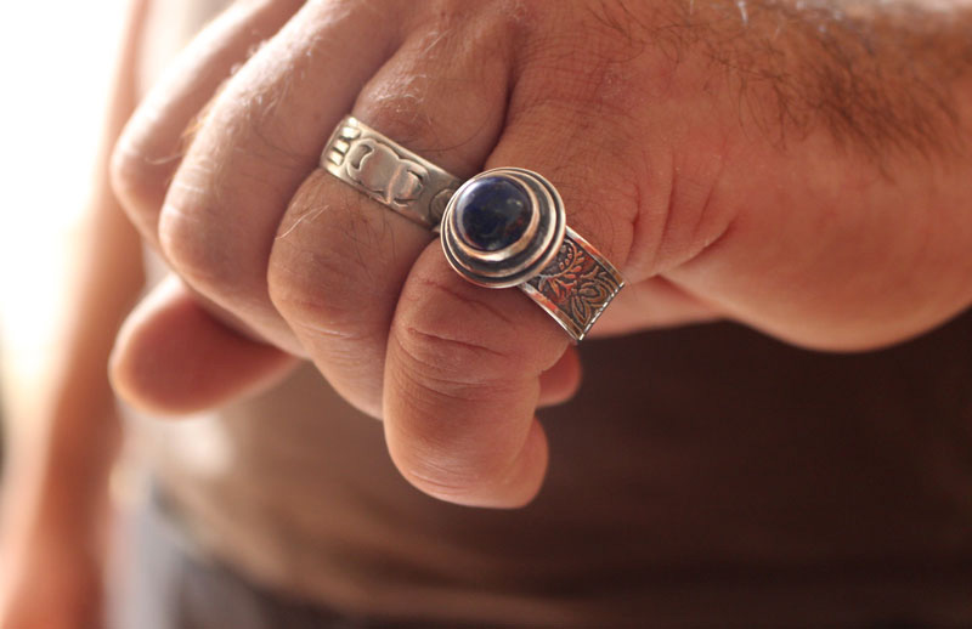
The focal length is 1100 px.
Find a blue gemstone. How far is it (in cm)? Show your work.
Location: (492, 213)
Opposite edges: (462, 237), (524, 190)
Apparent size = sqrt((524 - 462)**2 + (237 - 190)**2) = 78 px
Physical size ~ 1.0 cm
Depth = focal length * physical size / apparent size = 1100 * 1.0 / 78 = 14.1 cm
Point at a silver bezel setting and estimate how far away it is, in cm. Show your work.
Location: (516, 251)
Opposite edges: (456, 271), (560, 199)
Apparent size = sqrt((560 - 456)**2 + (271 - 199)**2) = 126 px
Physical size ~ 1.7 cm
Depth = focal length * physical size / apparent size = 1100 * 1.7 / 126 = 14.8 cm
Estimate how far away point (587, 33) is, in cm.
15.9
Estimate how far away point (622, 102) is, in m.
0.156
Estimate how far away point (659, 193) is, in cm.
15.8
